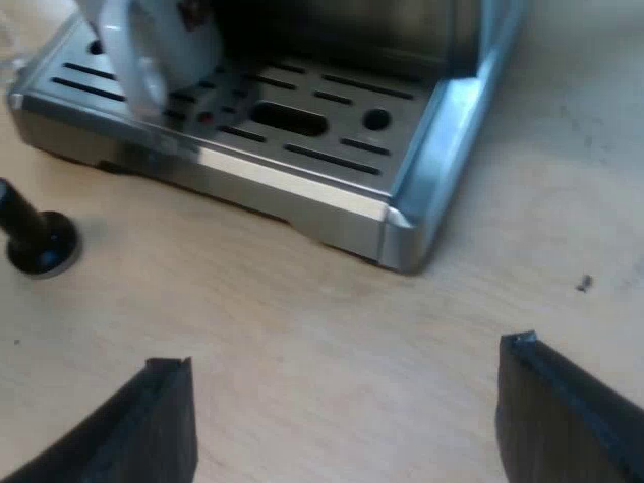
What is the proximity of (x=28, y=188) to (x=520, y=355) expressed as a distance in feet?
1.495

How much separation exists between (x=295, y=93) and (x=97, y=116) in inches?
5.38

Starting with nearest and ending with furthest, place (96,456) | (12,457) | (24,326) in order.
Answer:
(96,456) → (12,457) → (24,326)

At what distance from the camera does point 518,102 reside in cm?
46.7

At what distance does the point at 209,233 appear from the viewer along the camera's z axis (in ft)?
1.436

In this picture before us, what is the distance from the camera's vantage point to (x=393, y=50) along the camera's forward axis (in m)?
0.419

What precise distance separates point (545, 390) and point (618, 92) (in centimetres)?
43.1

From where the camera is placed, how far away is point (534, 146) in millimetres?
444

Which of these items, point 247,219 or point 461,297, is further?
point 247,219

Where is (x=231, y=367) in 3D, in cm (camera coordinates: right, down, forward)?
(-5.6, 7.8, 38.5)

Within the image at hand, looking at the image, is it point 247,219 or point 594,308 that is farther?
point 247,219

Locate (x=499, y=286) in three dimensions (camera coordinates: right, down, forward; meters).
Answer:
(0.112, 0.028, 0.392)

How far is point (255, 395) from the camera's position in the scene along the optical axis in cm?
37.4

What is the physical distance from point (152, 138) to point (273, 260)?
11.4 cm

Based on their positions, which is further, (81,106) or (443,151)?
(81,106)

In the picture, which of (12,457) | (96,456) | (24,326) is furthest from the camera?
(24,326)

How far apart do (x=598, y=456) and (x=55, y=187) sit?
46.7cm

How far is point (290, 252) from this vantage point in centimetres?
42.2

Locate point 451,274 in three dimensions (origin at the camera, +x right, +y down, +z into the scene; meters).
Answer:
(0.083, 0.021, 0.400)

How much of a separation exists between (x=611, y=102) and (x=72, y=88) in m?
0.387

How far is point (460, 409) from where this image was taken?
1.165ft

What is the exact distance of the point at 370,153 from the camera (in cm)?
38.6

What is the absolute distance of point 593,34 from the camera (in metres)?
0.494
